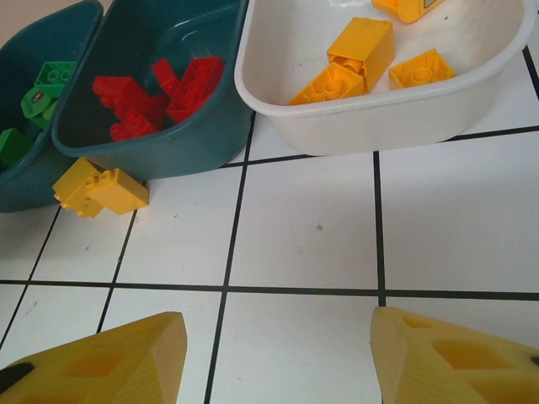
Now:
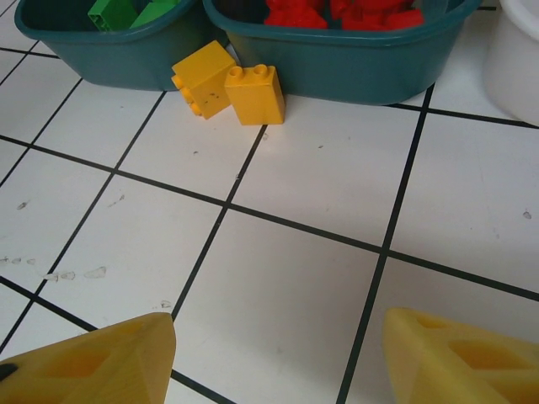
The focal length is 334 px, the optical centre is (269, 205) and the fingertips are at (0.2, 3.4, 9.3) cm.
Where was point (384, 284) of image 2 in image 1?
[226, 314]
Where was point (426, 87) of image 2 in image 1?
[241, 146]
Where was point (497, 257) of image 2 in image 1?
[301, 268]
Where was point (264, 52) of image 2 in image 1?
[108, 160]
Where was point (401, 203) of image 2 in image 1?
[233, 246]
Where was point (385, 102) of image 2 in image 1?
[215, 166]
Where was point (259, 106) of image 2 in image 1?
[121, 199]
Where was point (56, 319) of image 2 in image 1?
out of view
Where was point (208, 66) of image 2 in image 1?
[77, 179]
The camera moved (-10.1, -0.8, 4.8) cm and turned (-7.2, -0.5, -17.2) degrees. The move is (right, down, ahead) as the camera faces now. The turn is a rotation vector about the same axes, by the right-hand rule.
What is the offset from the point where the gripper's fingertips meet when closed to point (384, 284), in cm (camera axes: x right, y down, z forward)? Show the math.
Same point in image 1: (226, 314)
Lens distortion: small
Without the rotation = (226, 314) rotated by (7.2, 0.5, 17.2) degrees = (207, 253)
Parallax in x = 207 - 384 = -177 px
Pixels from centre = 207 - 269 = -62 px
Depth = (focal length · move right - pixels from centre · move ahead) / parallax = (334 · (-10.1) - (-62) · 4.8) / (-177) = (-3373.4 - (-297.6)) / (-177) = -3075.8 / (-177) = 17.4 cm
Right of the camera = (x - centre x) · depth / focal length = (384 - 269) · 17.4 / 334 = 6.0 cm
Down from the camera = (y - centre y) · depth / focal length = (284 - 205) · 17.4 / 334 = 4.1 cm
From the fingertips = (right, down, depth) - fingertips = (6.0, 4.1, 17.4) - (0.2, 3.4, 9.3) = (5.8, 0.7, 8.1) cm
Is that point where the fingertips would close? no
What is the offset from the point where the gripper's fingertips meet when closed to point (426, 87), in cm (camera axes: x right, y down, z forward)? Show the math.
Same point in image 1: (241, 146)
Lens distortion: small
Without the rotation = (241, 146) rotated by (7.2, 0.5, 17.2) degrees = (269, 97)
Parallax in x = 269 - 426 = -157 px
Pixels from centre = 269 - 269 = 0 px
Depth = (focal length · move right - pixels from centre · move ahead) / parallax = (334 · (-10.1) - 0 · 4.8) / (-157) = (-3373.4 - 0) / (-157) = -3373.4 / (-157) = 21.5 cm
Right of the camera = (x - centre x) · depth / focal length = (426 - 269) · 21.5 / 334 = 10.1 cm
Down from the camera = (y - centre y) · depth / focal length = (87 - 205) · 21.5 / 334 = -7.6 cm
From the fingertips = (right, down, depth) - fingertips = (10.1, -7.6, 21.5) - (0.2, 3.4, 9.3) = (9.9, -11.0, 12.2) cm
Is that point where the fingertips would close? no
